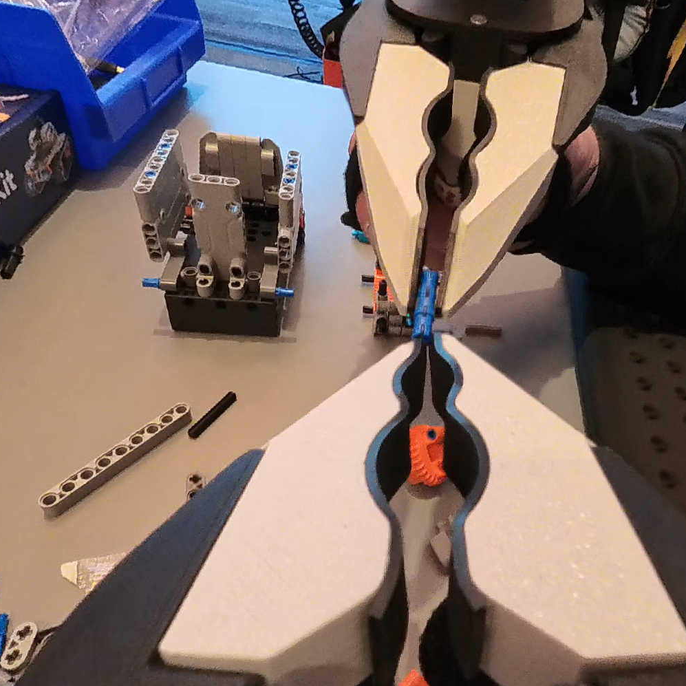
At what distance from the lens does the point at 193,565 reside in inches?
2.97

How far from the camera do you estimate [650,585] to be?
6.2 centimetres

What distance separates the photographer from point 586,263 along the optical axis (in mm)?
315

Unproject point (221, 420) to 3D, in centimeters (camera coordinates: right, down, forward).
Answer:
(-5.6, 4.2, 28.3)

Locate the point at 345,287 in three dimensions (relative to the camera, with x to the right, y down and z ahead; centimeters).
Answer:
(0.7, -3.1, 36.9)

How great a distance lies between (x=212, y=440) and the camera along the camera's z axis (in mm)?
274

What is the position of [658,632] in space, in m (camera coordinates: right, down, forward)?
(0.037, 0.035, 0.057)

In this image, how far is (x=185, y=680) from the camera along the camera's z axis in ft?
0.201

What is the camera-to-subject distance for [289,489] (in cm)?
8.7

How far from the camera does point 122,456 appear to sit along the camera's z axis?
0.256 meters

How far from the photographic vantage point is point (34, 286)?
1.155 feet

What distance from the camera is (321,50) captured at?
2.213 meters
